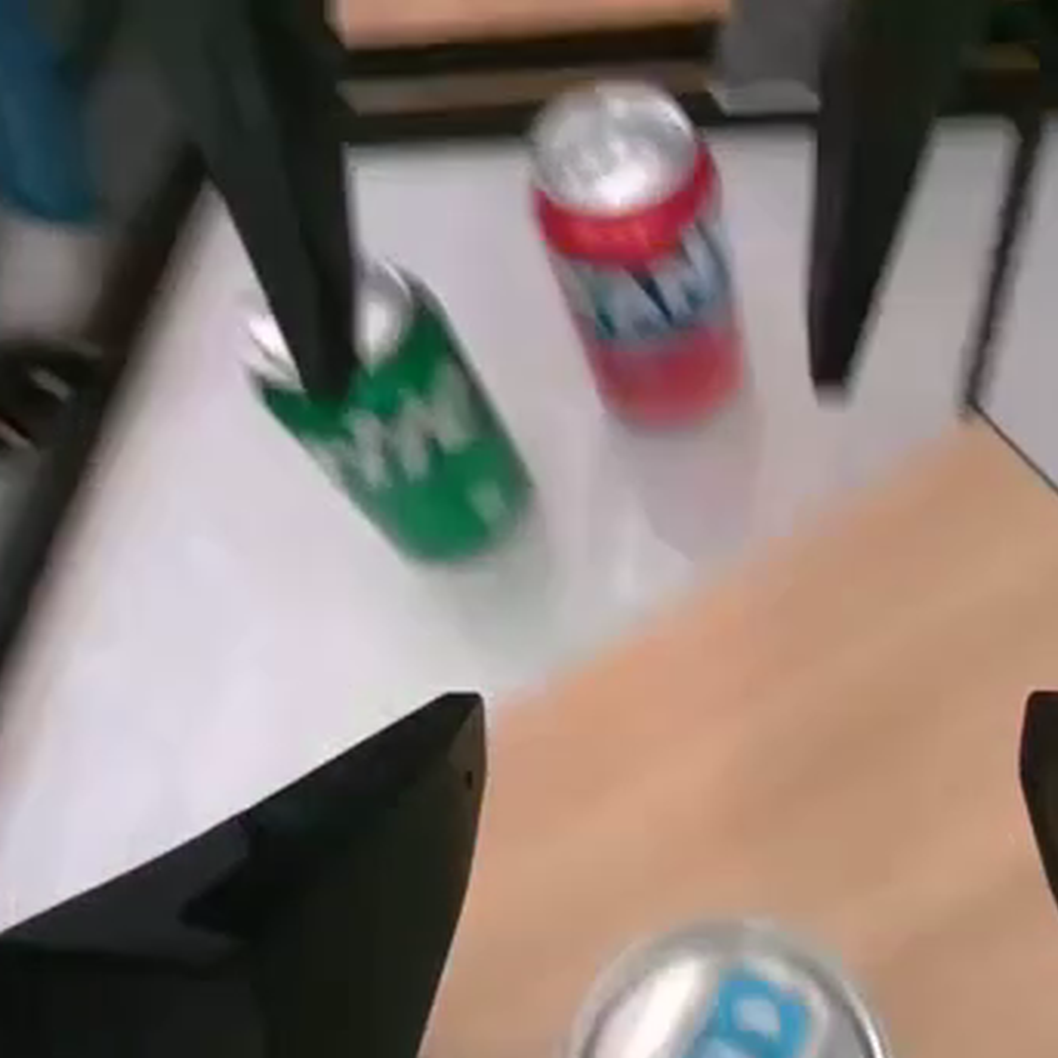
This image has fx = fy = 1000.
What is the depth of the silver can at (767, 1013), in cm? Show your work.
True span ~ 4.7 cm
Endpoints: (584, 1013), (868, 1013)
Span in the image = 868 - 584 = 284 px
Depth = focal length * true span / span in the image = 1000 * 4.7 / 284 = 16.5 cm
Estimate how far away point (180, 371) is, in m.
0.483
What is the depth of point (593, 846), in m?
0.302
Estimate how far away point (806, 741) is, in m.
0.307
